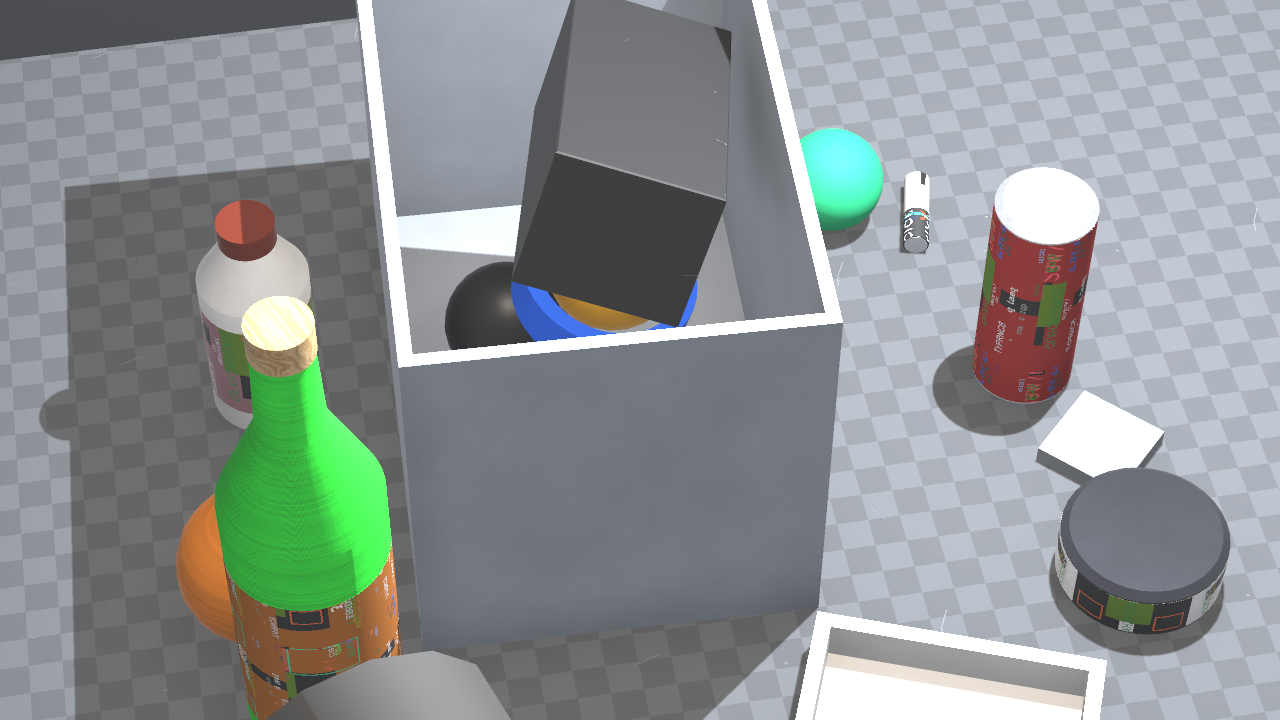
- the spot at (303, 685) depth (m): 1.38
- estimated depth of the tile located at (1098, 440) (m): 1.58
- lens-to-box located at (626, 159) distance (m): 1.40
